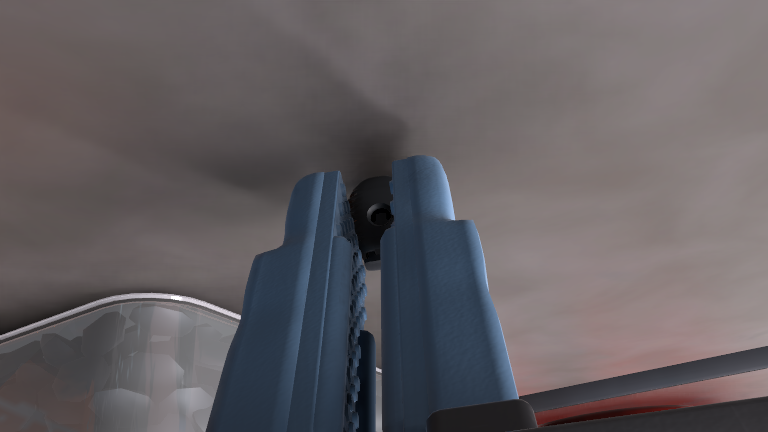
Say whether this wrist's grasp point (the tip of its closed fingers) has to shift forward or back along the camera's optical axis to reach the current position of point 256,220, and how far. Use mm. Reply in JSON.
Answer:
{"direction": "forward", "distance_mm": 28}

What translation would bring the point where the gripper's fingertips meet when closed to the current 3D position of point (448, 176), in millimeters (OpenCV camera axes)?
(17, -11, 17)

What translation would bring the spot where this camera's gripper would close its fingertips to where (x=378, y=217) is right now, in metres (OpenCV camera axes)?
(0.000, 0.000, 0.008)

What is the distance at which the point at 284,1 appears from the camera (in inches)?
4.54

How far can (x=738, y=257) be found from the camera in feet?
0.764

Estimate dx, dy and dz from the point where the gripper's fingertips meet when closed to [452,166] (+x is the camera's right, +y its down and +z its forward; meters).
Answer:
(0.018, -0.013, 0.013)

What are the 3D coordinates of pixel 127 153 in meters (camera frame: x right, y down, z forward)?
(-0.056, -0.014, 0.150)

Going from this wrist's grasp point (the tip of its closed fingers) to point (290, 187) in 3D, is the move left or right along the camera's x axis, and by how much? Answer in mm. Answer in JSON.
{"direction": "left", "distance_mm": 21}

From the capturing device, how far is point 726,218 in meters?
0.205

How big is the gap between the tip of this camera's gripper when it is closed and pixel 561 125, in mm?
46

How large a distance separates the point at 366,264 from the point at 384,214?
0.042 ft

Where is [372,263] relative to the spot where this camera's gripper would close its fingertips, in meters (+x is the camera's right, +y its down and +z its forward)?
(-0.001, 0.010, 0.004)

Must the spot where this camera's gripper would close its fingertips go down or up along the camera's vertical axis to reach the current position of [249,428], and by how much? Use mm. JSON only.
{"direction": "down", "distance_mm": 25}

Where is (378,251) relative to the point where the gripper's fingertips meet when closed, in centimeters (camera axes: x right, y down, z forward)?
(0.0, 0.7, 0.5)

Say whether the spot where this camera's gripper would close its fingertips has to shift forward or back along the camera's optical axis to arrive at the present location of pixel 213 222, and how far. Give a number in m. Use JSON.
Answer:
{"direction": "forward", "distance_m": 0.027}

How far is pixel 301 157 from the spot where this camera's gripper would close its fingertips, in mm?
23

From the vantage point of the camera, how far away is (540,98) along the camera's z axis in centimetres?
14.5

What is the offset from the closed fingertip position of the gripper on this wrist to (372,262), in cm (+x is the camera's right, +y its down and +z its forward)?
(-0.1, 1.0, 0.4)
